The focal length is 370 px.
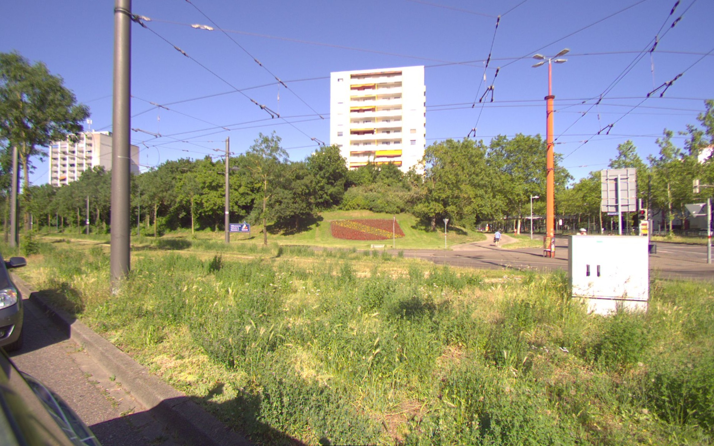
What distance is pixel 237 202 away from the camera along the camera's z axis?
2128 inches

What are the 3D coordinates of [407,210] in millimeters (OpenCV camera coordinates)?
(8117, -1517, 54112)

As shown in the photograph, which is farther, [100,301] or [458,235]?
[458,235]

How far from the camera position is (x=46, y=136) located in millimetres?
15194

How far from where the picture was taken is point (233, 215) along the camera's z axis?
6017 cm

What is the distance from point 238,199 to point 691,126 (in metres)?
53.7

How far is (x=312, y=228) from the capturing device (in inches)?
1923

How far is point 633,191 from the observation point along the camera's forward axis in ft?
94.2

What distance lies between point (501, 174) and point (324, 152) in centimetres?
3937

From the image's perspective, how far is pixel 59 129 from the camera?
14.9m

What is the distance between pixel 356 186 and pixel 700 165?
4030 centimetres

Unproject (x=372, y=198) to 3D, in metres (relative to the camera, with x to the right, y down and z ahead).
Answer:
(2.99, -3.28, 53.82)

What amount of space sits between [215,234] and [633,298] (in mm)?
55725

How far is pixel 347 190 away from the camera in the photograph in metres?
57.4

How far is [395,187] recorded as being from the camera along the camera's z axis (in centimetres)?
5935

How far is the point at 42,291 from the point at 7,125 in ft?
46.2

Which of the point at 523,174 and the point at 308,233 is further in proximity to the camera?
the point at 523,174

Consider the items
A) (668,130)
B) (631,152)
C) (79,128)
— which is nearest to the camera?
(79,128)

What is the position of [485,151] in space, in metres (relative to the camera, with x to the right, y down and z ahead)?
(26.57, -13.46, 73.29)

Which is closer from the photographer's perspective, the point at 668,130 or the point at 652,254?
the point at 652,254

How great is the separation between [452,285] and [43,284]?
352 inches

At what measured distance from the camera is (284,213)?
42.9 meters

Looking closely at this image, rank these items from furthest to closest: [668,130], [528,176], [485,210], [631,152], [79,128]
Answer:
[528,176]
[485,210]
[631,152]
[668,130]
[79,128]
